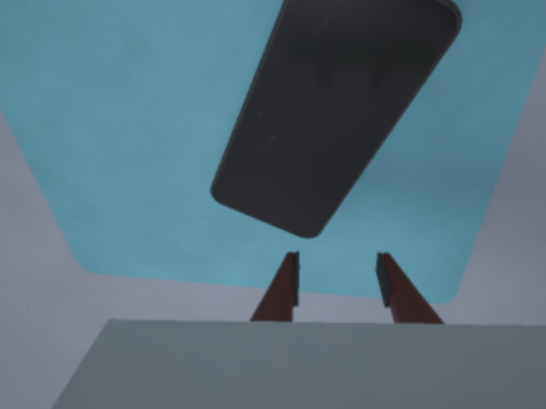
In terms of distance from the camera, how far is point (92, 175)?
245mm

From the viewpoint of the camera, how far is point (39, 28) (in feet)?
0.637

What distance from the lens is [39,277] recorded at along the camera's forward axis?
31.9 centimetres

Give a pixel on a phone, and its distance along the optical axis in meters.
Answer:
[330, 85], 0.177 meters

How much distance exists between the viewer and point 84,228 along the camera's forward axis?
0.905 ft

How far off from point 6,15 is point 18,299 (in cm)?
23.8

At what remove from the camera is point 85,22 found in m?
0.188

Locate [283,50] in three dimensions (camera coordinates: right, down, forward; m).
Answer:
(0.005, -0.065, 0.172)

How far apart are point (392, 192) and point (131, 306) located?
22.3 cm

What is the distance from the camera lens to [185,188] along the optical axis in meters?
0.239

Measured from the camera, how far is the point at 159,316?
1.072ft

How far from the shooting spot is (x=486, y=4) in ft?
0.506

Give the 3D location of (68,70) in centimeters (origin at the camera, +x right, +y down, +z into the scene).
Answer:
(-9.9, -6.6, 20.5)
